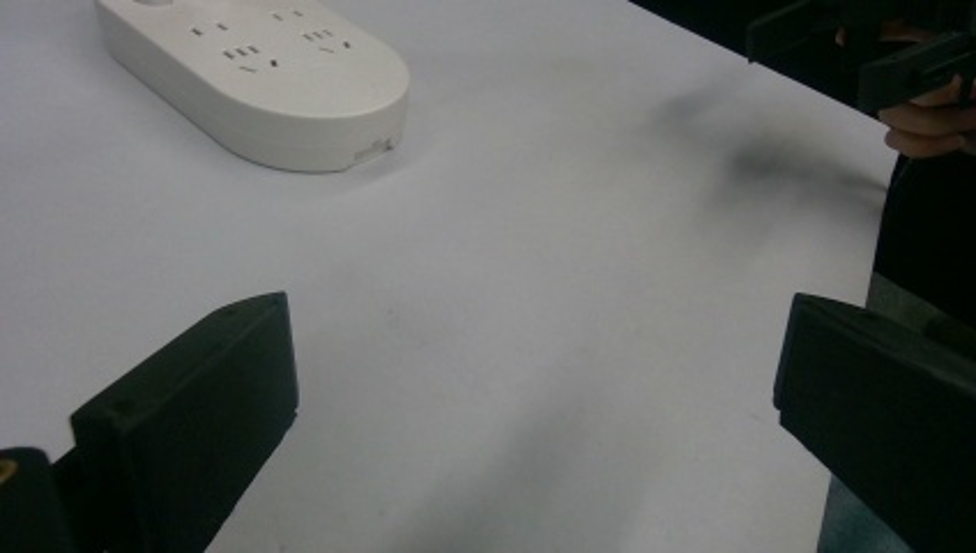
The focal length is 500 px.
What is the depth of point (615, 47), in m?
0.438
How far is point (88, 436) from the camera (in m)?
0.053
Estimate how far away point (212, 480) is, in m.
0.066
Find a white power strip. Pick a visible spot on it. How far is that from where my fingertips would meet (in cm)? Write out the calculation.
Where the fingertips would meet: at (530, 310), depth ≈ 11.4 cm
White power strip: at (281, 79), depth ≈ 22.4 cm
Ahead = object depth - fingertip depth = 22.4 - 11.4 = 11.0 cm
Right of the fingertips ≈ -10.2 cm
Down from the fingertips ≈ -9.6 cm
Straight-line distance = √(ahead² + right² + down²) = √(11.0² + (-10.2)² + (-9.6)²) = 17.8 cm
